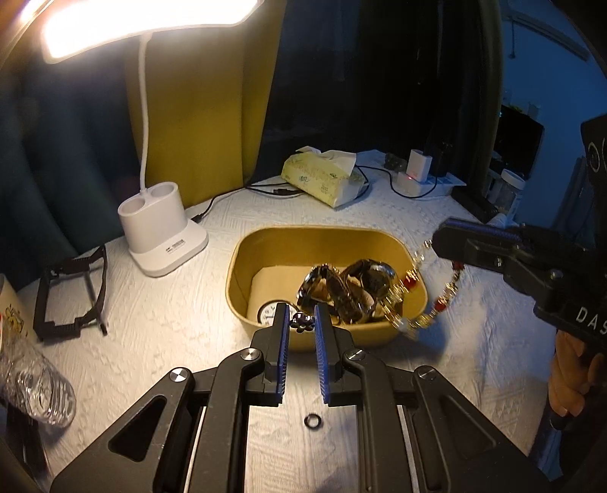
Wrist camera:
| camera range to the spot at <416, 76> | 0.666 m |
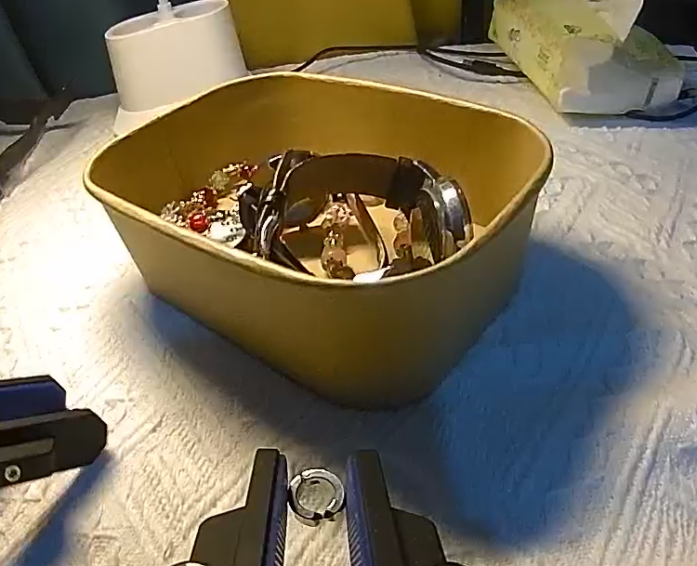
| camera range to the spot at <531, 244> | 0.225 m |
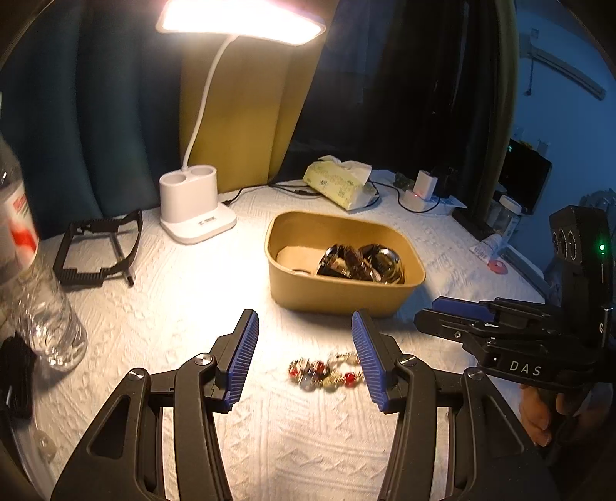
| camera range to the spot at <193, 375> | 0.067 m |
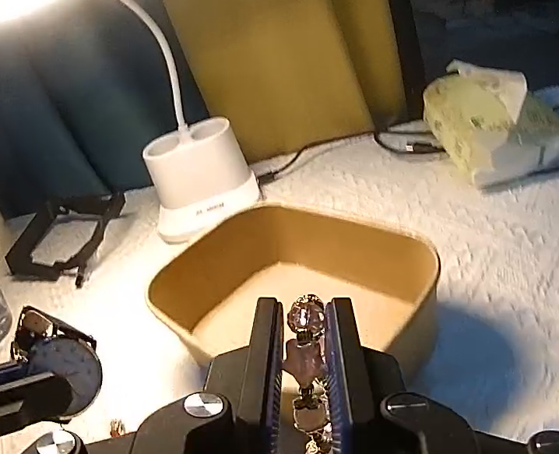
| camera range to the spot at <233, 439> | 0.078 m |
